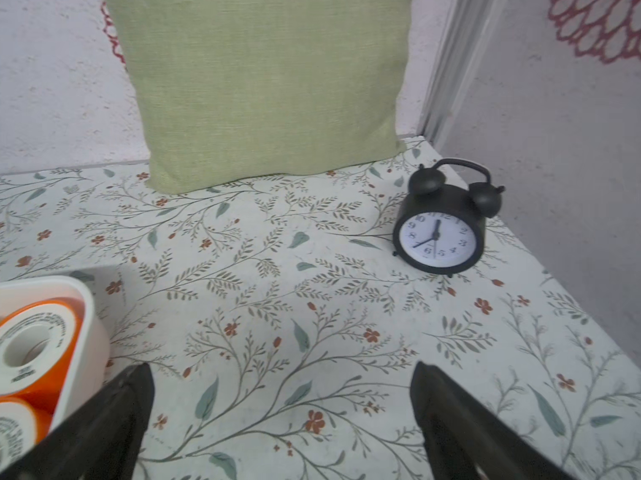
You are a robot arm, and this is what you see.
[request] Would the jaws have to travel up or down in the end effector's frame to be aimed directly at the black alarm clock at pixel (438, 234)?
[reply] Down.
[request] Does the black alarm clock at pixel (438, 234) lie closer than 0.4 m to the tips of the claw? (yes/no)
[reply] Yes.
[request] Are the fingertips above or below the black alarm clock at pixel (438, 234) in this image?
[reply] Below.
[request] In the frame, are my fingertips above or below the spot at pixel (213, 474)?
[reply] Above.
